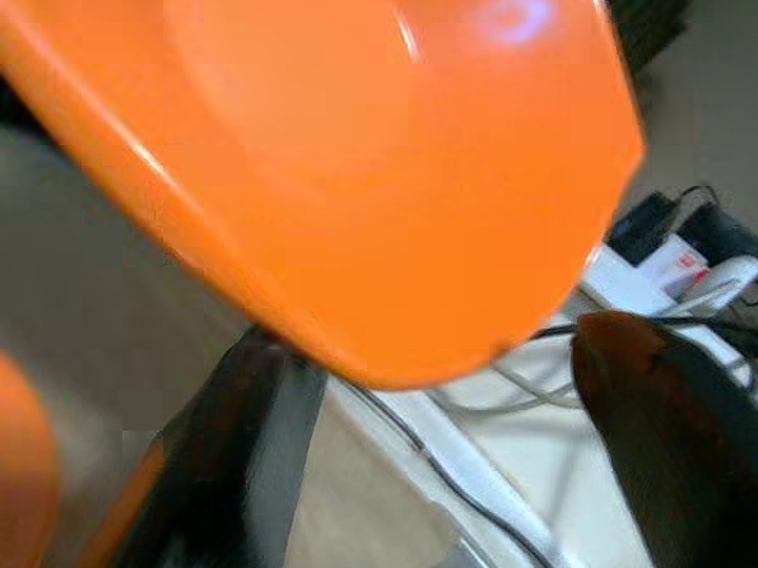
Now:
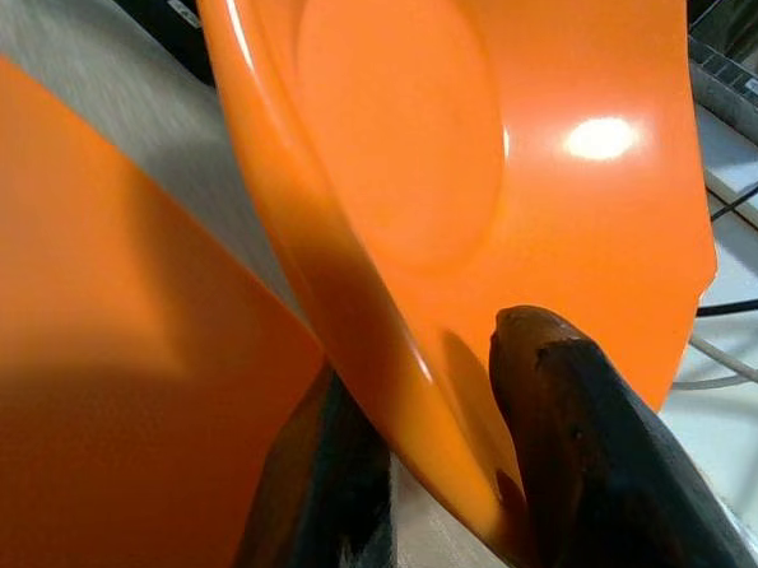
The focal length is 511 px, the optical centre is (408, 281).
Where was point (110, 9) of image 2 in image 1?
out of view
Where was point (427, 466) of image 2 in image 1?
moved
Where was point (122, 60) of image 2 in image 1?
out of view
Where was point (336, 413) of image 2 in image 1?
on the gripper
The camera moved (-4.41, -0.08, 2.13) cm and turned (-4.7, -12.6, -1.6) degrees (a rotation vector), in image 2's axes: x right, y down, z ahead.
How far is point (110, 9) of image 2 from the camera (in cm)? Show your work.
In image 1: out of view, so can't triangulate
Depth by eye ≈ 31.0 cm
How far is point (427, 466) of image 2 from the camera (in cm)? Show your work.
In image 1: it moved, so can't triangulate
Depth by eye ≈ 6.2 cm
